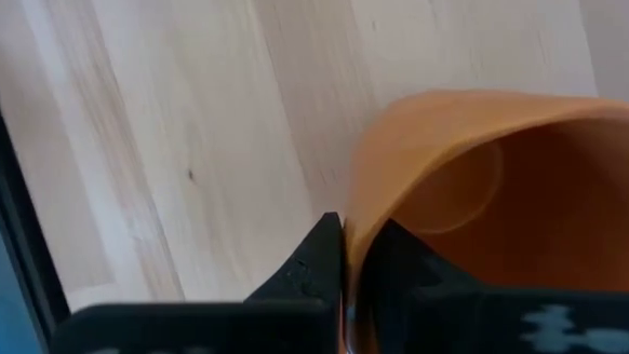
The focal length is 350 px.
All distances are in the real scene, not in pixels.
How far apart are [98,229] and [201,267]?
0.074 meters

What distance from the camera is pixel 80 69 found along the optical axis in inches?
8.09

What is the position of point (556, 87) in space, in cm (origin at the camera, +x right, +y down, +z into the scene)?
(10.6, -3.9, 15.2)

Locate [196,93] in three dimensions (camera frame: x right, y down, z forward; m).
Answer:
(-0.065, -0.046, 0.191)

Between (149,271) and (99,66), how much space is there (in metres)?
0.127

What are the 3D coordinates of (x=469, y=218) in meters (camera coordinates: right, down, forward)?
(0.072, 0.019, 0.163)

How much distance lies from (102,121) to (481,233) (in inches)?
8.51

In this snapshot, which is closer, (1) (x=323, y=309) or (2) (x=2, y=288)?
(1) (x=323, y=309)

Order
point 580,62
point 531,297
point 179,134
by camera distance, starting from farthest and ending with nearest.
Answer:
point 179,134, point 580,62, point 531,297

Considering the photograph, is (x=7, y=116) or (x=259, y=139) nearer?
(x=259, y=139)

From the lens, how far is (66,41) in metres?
0.205

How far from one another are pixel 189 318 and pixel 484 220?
0.500ft

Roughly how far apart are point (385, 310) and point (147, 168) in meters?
0.176

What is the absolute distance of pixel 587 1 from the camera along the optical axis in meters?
0.145

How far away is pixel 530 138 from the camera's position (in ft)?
0.449

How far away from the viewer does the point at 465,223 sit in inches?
6.43

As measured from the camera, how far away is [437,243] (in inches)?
6.35

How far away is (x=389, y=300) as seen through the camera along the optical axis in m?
0.072

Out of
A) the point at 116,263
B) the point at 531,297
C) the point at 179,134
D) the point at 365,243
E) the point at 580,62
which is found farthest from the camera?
the point at 116,263

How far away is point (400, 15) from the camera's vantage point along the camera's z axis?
0.531 ft

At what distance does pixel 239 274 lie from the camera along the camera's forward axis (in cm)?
20.2

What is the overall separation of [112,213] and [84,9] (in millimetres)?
122
